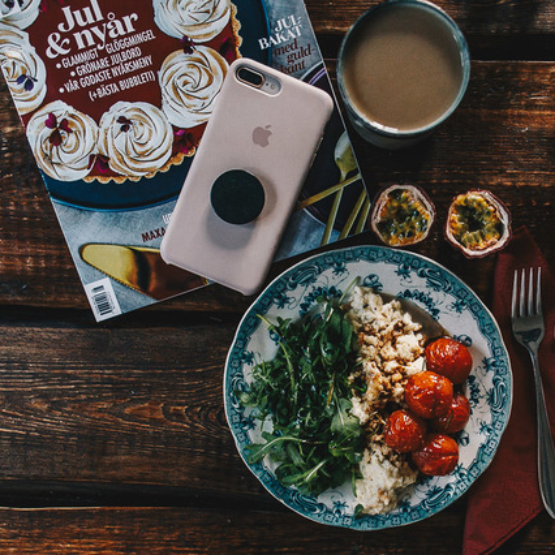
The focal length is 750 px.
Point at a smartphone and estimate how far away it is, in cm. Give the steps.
Pixel: (246, 176)
Edges: (207, 278), (285, 74)
Size in pixels = √((285 − 207)² + (278 − 74)²) = 218 px
True size ≈ 16.0 cm
Depth = focal length × true size ÷ size in pixels = 750 × 16.0 ÷ 218 = 55.0 cm
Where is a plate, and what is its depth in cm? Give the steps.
Pixel: (439, 306)
Edges: (270, 285), (489, 463)
Size in pixels = √((489 − 270)² + (463 − 285)²) = 282 px
True size ≈ 21.1 cm
Depth = focal length × true size ÷ size in pixels = 750 × 21.1 ÷ 282 = 56.1 cm
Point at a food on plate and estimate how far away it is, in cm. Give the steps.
Pixel: (355, 403)
Edges: (279, 319), (425, 473)
Size in pixels = √((425 − 279)² + (473 − 319)²) = 212 px
True size ≈ 15.6 cm
Depth = focal length × true size ÷ size in pixels = 750 × 15.6 ÷ 212 = 55.2 cm
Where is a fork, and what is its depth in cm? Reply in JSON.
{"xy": [532, 343], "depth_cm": 57.1}
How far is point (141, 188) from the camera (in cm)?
56.8
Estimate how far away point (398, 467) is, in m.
0.545
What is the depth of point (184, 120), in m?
0.564
